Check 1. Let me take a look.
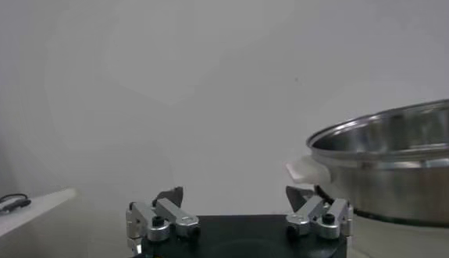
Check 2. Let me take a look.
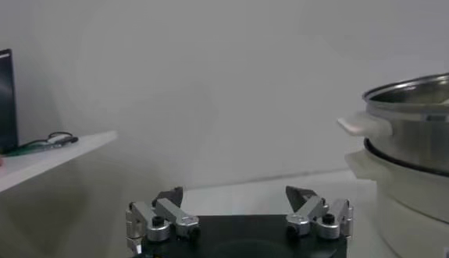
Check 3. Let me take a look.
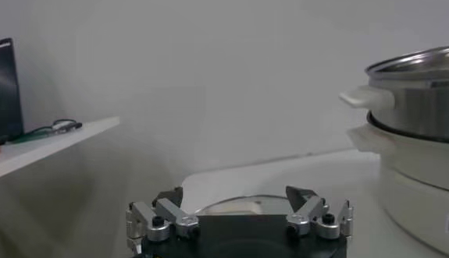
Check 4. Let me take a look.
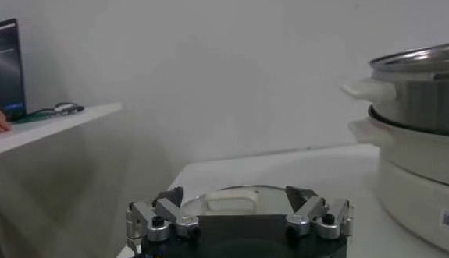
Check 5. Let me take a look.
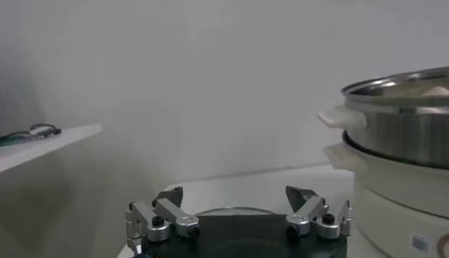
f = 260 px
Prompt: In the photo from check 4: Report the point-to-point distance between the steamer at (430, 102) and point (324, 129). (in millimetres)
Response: 402mm.

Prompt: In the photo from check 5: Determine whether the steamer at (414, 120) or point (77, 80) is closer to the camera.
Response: The steamer at (414, 120).

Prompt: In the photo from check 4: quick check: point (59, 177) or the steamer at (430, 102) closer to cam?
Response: The steamer at (430, 102).

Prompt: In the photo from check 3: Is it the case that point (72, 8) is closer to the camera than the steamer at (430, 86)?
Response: Nope.

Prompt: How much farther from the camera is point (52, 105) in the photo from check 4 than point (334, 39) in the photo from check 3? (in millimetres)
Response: 149mm.

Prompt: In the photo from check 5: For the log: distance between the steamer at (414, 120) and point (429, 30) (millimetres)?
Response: 480mm.

